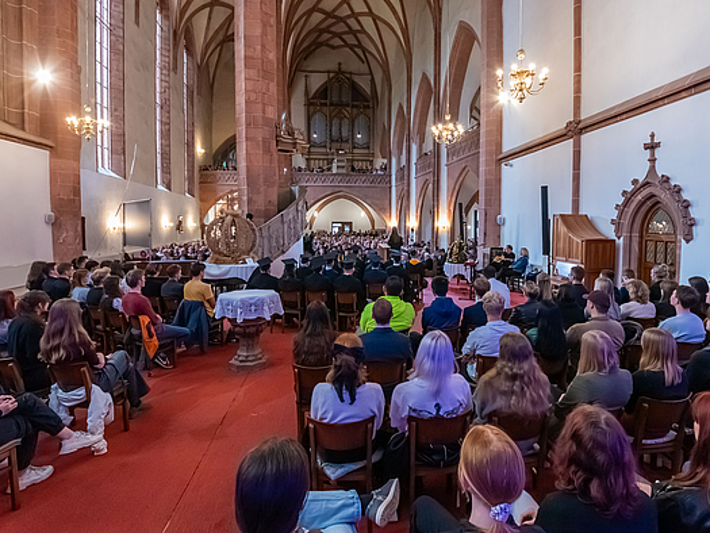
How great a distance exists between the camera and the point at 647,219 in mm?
8340

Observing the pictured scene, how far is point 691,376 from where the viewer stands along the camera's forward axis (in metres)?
3.02

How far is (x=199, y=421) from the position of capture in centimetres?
446

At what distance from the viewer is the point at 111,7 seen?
14485mm

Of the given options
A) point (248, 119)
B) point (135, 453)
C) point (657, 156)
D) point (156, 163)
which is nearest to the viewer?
point (135, 453)

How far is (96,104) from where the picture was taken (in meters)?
13.8

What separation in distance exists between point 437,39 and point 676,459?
20211mm

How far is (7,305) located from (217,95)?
98.1ft

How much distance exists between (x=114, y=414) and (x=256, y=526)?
3764 millimetres

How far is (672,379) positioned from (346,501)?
2161 millimetres

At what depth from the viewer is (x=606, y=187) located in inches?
367

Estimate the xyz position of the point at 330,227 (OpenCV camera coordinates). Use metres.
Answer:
(-1.88, -3.10, 38.96)

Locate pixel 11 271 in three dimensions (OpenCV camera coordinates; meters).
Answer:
(-6.50, 0.09, 9.60)

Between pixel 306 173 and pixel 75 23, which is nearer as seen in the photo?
pixel 75 23

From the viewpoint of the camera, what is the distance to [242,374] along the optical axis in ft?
19.2

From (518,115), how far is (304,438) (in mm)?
12603

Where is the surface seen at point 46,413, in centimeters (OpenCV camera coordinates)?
(-206, 98, 337)

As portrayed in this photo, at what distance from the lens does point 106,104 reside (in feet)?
48.1

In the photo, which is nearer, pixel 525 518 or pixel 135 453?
pixel 525 518

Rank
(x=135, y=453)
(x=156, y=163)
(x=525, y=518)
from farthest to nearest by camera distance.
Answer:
(x=156, y=163)
(x=135, y=453)
(x=525, y=518)

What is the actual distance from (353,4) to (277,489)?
30.6 metres

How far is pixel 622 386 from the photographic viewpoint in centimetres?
277

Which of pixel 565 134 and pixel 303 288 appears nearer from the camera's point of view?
pixel 303 288
